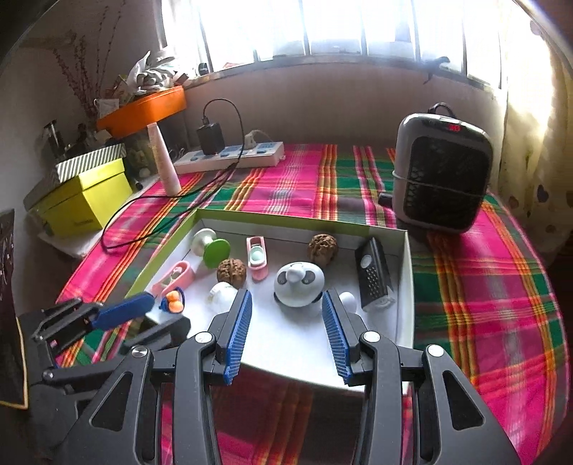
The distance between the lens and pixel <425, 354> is 63 mm.
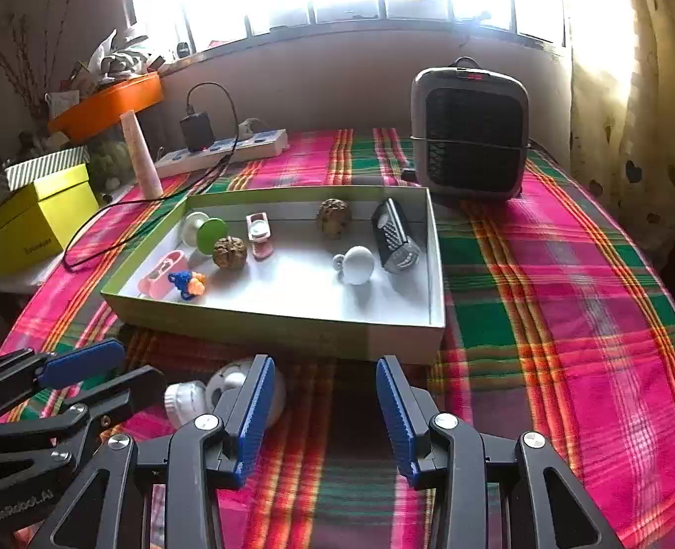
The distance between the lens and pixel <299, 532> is 101 mm.
